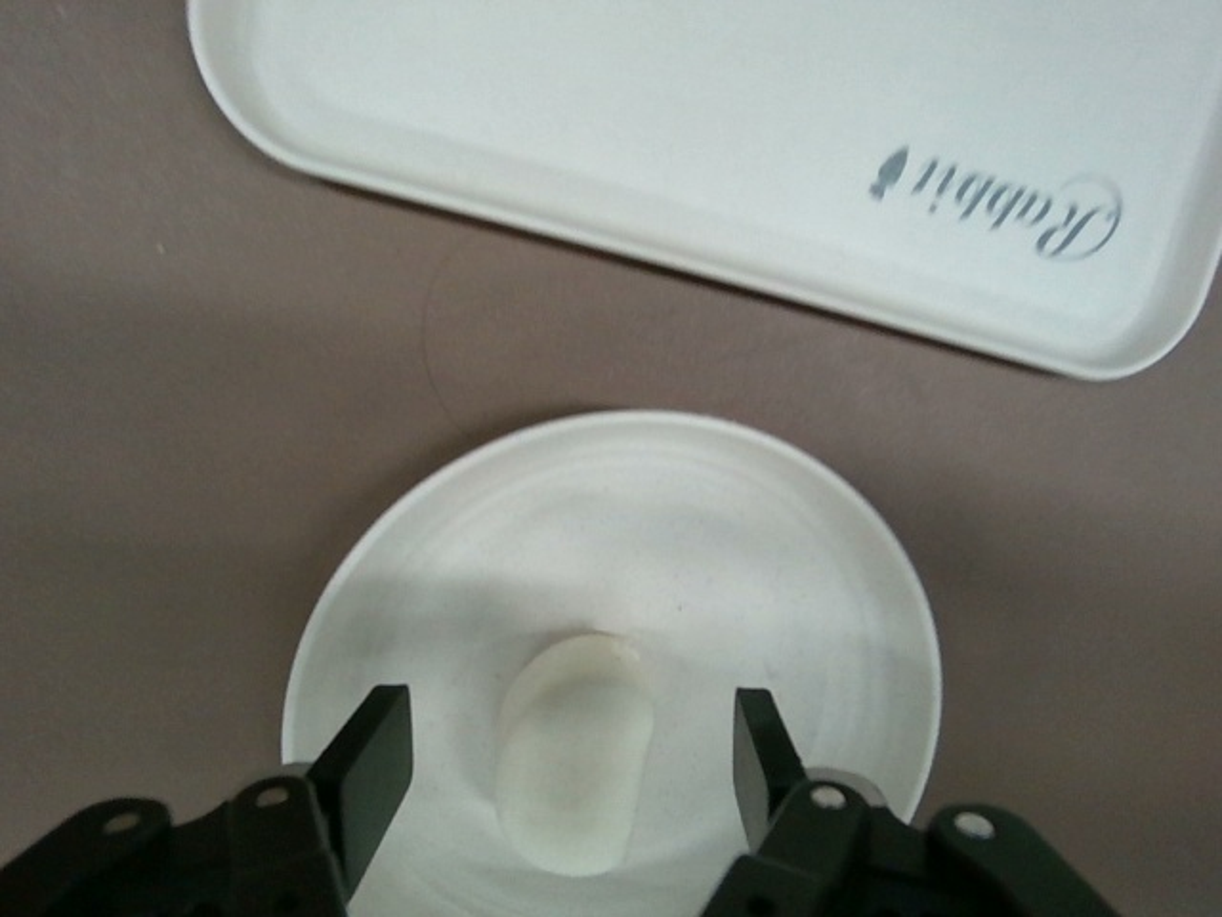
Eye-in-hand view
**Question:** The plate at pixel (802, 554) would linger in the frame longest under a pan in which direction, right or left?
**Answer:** Right

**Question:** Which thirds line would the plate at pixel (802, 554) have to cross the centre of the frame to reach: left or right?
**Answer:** Left

